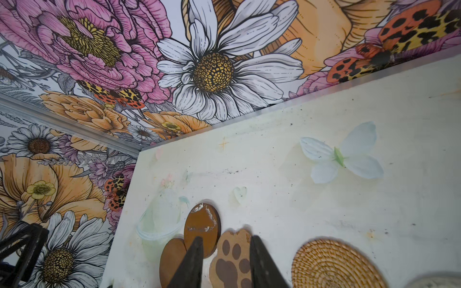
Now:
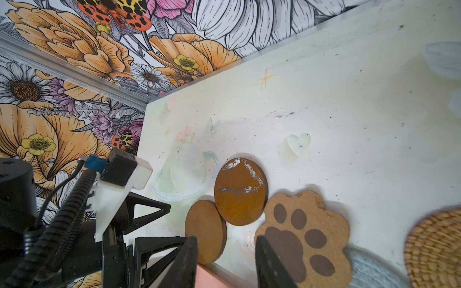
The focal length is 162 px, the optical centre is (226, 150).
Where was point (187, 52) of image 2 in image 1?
[171, 120]
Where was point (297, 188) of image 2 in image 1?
[238, 227]
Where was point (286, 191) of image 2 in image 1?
[232, 230]
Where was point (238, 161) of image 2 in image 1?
[201, 206]
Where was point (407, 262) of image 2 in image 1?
[292, 278]
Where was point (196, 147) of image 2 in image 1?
[174, 192]
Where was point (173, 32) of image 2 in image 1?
[160, 110]
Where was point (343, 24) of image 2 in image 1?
[265, 116]
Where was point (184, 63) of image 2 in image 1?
[169, 126]
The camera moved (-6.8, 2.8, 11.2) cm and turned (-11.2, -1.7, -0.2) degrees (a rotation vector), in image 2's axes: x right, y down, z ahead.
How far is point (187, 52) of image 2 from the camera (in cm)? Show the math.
Same point in image 1: (171, 120)
Lens distortion: small, but non-square pixels can throw off triangulation
Estimated depth ≈ 39.1 cm
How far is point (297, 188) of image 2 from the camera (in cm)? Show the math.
Same point in image 1: (238, 227)
Lens distortion: small, but non-square pixels can throw off triangulation
Estimated depth ≈ 23.2 cm
